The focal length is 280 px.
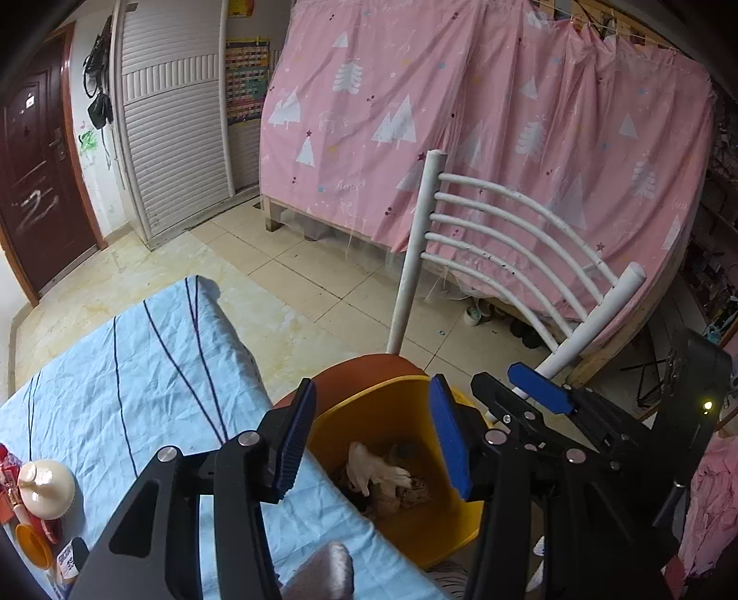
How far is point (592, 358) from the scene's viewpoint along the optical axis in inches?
36.22

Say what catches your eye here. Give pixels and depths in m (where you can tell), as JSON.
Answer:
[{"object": "blue-clothed table", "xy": [139, 369], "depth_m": 0.183}, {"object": "yellow bin", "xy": [392, 416], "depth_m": 0.392}, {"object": "pink curtain", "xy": [508, 115], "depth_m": 0.755}, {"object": "cream lid", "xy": [46, 489]}, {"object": "crumpled white tissue", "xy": [371, 471], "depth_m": 0.399}]

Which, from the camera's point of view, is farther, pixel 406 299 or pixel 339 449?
pixel 406 299

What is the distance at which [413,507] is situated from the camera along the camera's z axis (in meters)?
0.39

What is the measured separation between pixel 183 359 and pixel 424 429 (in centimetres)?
35.3

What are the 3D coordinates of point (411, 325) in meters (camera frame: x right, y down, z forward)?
(0.182, 0.049, 1.254)

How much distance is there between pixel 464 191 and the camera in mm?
1011

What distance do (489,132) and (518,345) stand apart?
0.96m

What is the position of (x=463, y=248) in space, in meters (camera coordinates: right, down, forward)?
(0.148, -0.105, 0.428)

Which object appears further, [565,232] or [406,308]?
[406,308]

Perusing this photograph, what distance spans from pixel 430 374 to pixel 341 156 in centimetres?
101.2

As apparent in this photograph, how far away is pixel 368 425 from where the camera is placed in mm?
379

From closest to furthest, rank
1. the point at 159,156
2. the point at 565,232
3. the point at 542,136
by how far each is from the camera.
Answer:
the point at 565,232 → the point at 542,136 → the point at 159,156

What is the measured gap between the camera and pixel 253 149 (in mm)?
1782

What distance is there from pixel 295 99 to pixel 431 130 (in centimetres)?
71.6

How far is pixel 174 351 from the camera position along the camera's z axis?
0.20 m

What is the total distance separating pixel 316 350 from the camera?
1.12 meters

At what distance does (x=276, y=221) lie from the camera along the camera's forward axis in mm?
1656
